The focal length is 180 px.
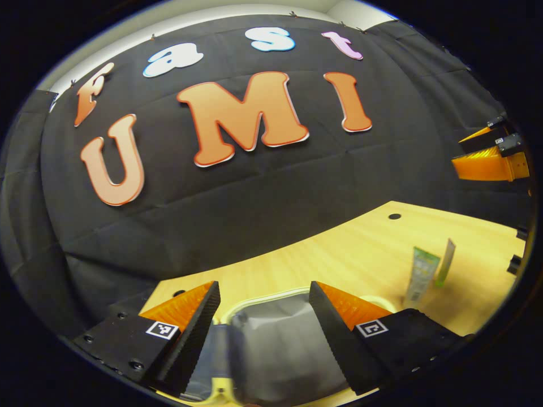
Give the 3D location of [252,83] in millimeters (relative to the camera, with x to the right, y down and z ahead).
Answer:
(-57, -460, 481)

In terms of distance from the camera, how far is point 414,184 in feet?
2.44

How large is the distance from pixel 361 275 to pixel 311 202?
0.35 m

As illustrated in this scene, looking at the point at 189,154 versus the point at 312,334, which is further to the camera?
the point at 189,154

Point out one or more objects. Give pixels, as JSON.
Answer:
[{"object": "suitcase", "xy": [286, 350]}]

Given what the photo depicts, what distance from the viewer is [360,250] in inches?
20.46

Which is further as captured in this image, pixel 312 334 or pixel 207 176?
pixel 207 176

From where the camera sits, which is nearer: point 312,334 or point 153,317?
point 153,317

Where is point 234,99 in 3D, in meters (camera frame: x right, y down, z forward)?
(-0.115, -0.384, 0.491)

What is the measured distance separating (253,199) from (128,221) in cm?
49.5

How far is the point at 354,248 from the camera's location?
538 mm

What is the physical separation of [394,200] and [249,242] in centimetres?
71.7

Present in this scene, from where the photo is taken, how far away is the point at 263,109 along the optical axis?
0.52 m

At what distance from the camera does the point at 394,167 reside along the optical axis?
69.4cm

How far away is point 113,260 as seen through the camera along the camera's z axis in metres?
0.53

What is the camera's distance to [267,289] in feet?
1.54

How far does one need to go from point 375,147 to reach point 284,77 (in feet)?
1.59

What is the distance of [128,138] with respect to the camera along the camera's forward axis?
0.44m
